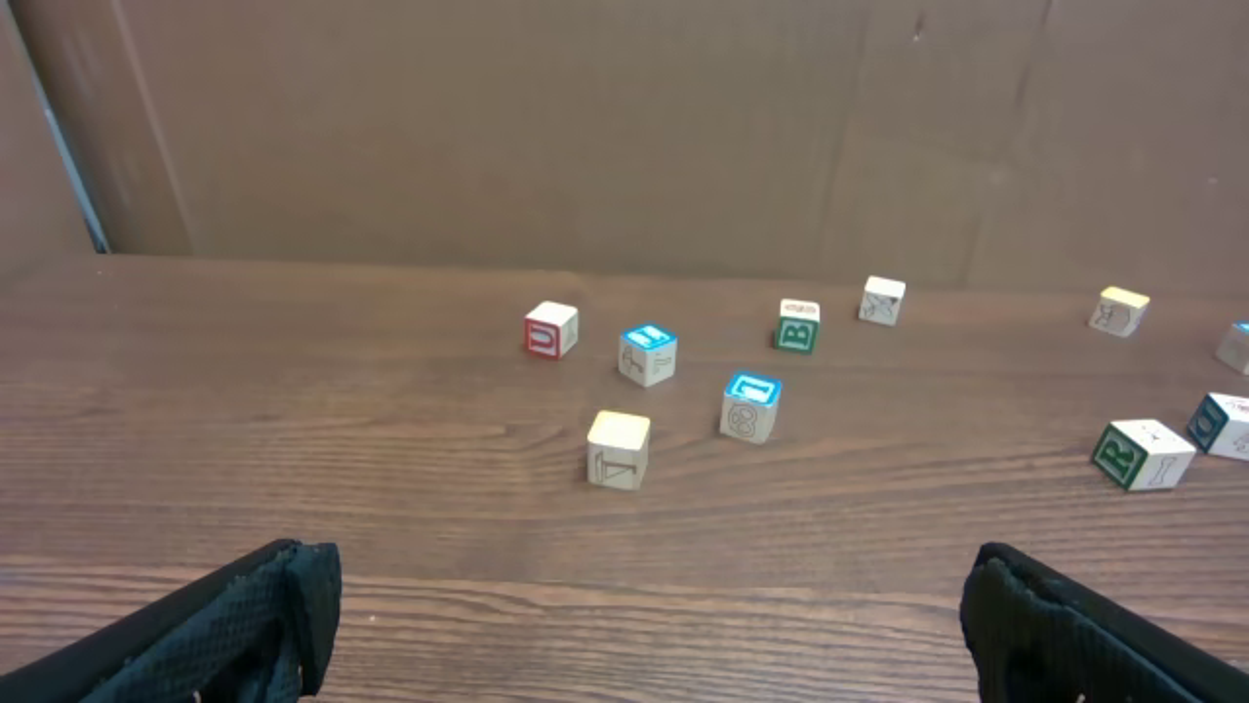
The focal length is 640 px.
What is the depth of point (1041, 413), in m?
0.436
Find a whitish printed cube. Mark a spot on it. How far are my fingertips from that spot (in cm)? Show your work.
Where the fingertips would meet: pixel (620, 577), depth ≈ 9.5 cm
Whitish printed cube: pixel (1142, 455), depth ≈ 35.8 cm
Ahead = object depth - fingertip depth = 35.8 - 9.5 = 26.3 cm
Right of the fingertips ≈ 29.5 cm
Down from the fingertips ≈ 2.5 cm
Distance = √(ahead² + right² + down²) = √(26.3² + 29.5² + 2.5²) = 39.6 cm
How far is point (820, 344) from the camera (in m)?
0.509
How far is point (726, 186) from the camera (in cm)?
59.1
